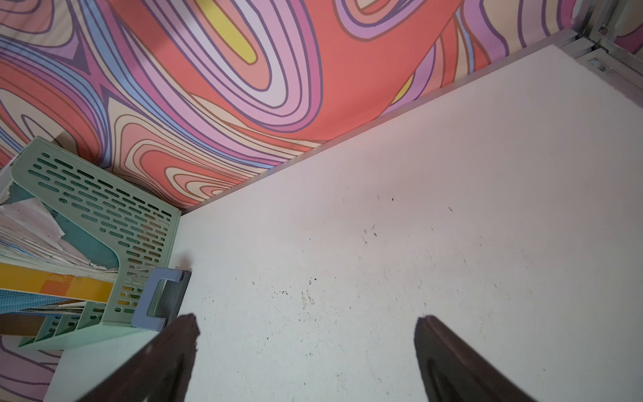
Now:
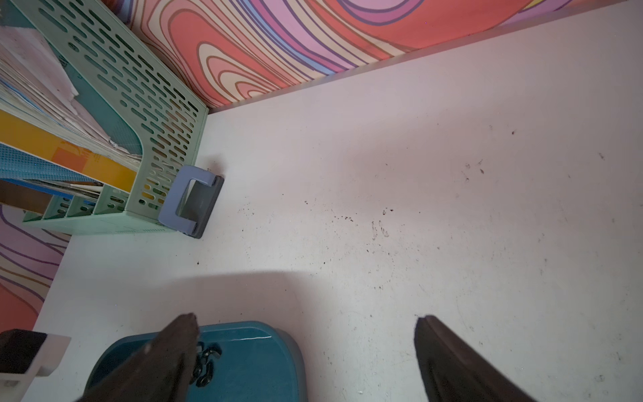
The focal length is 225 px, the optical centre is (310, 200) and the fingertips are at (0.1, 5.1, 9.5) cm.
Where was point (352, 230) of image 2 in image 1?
[287, 302]
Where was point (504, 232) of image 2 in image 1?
[395, 284]
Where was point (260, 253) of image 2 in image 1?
[218, 338]
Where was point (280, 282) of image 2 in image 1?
[233, 364]
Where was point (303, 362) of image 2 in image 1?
out of view
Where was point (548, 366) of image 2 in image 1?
out of view
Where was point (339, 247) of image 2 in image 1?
[278, 320]
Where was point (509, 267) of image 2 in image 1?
[401, 316]
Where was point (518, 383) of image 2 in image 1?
out of view
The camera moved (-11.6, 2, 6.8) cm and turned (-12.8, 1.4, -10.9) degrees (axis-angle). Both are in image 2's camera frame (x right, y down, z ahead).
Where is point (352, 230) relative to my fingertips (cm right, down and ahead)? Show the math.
Match in image 1: (287, 302)
Lens distortion: small
Corrected for the turn = (287, 302) rotated by (12.8, -1.4, 10.9) degrees = (270, 241)
Shift in x = 270 - 352 = -82 px
Pixels from centre = 270 - 310 = -40 px
Depth = (focal length * move right - pixels from centre * move ahead) / shift = (225 * (-11.6) - (-40) * 6.8) / (-82) = (-2610 - (-272)) / (-82) = -2338 / (-82) = 28.5 cm
Right of the camera ≈ 5.2 cm
Down from the camera ≈ 3.5 cm
From the fingertips = (right, down, depth) - fingertips = (5.2, 3.5, 28.5) - (0.1, 5.1, 9.5) = (5.1, -1.6, 19.0) cm
Between the fingers? no
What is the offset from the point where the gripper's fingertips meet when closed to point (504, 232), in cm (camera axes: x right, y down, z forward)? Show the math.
Match in image 1: (395, 284)
Lens distortion: small
Corrected for the turn = (395, 284) rotated by (12.8, -1.4, 10.9) degrees = (372, 243)
Shift in x = 372 - 504 = -132 px
Pixels from centre = 372 - 310 = 62 px
Depth = (focal length * move right - pixels from centre * move ahead) / shift = (225 * (-11.6) - 62 * 6.8) / (-132) = (-2610 - 421.6) / (-132) = -3031.6 / (-132) = 23.0 cm
Right of the camera ≈ 19.9 cm
Down from the camera ≈ 3.0 cm
From the fingertips = (right, down, depth) - fingertips = (19.9, 3.0, 23.0) - (0.1, 5.1, 9.5) = (19.8, -2.1, 13.5) cm
Between the fingers? no
